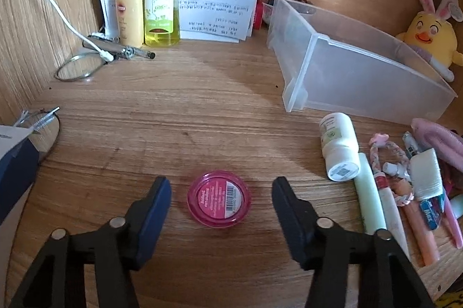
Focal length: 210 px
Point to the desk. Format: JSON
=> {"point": [187, 119]}
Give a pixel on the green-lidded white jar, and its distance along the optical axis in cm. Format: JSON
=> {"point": null, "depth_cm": null}
